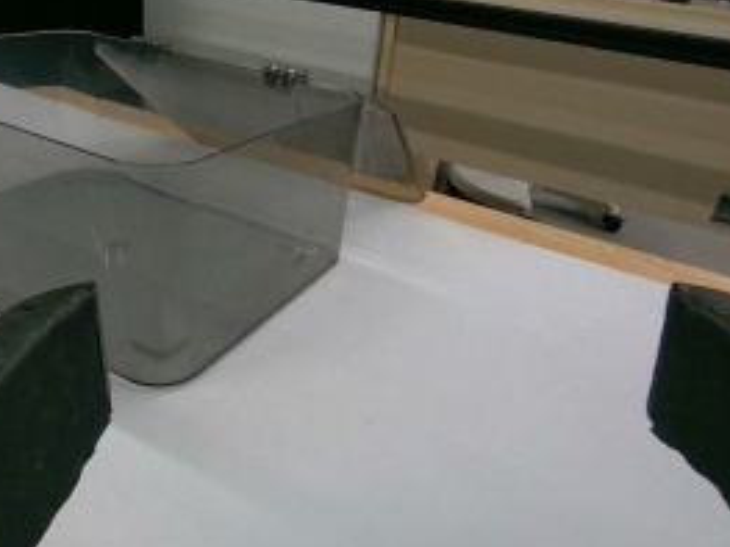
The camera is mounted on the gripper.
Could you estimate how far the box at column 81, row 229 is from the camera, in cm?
It's 21.8 centimetres away.
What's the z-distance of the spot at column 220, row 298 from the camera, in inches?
The depth is 10.0 inches.
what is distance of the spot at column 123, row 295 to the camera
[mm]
Close to 225 millimetres.
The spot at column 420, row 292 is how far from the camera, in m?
It's 0.343 metres away.
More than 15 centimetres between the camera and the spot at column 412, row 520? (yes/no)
yes
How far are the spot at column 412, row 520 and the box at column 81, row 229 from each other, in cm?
roughly 15.8 centimetres
